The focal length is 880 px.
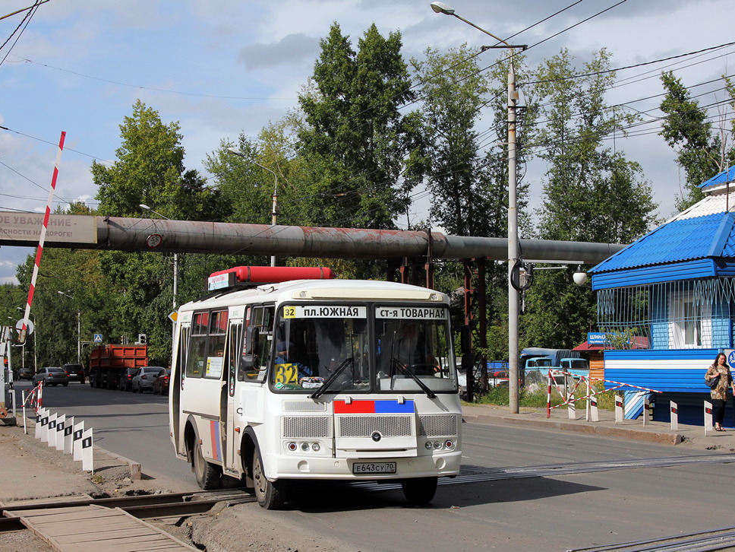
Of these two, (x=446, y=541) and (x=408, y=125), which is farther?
(x=408, y=125)

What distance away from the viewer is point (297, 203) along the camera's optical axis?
51757 mm

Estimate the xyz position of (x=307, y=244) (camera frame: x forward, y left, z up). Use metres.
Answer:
(30.50, 2.09, 1.09)

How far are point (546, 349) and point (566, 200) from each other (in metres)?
8.80

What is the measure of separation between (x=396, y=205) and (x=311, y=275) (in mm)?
38450

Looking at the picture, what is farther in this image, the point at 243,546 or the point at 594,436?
the point at 594,436

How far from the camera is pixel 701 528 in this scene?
28.4 ft

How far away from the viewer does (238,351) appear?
10.8 metres

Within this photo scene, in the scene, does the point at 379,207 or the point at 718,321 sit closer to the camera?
the point at 718,321

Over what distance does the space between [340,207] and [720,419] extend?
108 feet

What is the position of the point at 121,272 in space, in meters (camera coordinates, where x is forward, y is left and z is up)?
(65.59, 18.31, 0.26)

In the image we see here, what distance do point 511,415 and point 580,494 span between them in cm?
1380

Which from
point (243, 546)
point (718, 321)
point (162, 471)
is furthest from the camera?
point (718, 321)

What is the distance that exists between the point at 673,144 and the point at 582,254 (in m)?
17.3

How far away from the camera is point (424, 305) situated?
33.9 ft

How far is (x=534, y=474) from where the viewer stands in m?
12.9

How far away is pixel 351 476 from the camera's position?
31.2ft

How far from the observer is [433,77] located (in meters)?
54.1

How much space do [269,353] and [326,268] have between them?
3.71m

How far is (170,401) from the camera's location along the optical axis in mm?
13998

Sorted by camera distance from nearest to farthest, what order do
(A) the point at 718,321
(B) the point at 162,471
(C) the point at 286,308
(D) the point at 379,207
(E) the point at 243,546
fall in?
(E) the point at 243,546
(C) the point at 286,308
(B) the point at 162,471
(A) the point at 718,321
(D) the point at 379,207

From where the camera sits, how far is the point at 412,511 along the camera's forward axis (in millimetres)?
9851

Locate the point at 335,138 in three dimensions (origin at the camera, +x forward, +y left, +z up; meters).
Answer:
(51.07, 1.87, 8.00)
